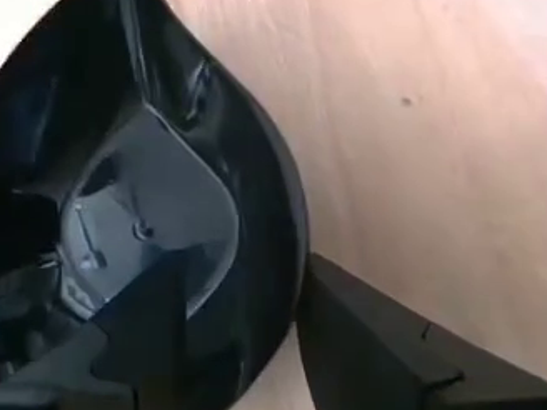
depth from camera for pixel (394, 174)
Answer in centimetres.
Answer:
10.8 cm
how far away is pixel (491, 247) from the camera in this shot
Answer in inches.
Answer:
4.1 in
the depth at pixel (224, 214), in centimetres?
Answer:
10.5 cm
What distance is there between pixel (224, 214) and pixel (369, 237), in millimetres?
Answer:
29 mm
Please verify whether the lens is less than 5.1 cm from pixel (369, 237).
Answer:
no
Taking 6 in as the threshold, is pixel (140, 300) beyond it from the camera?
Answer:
no
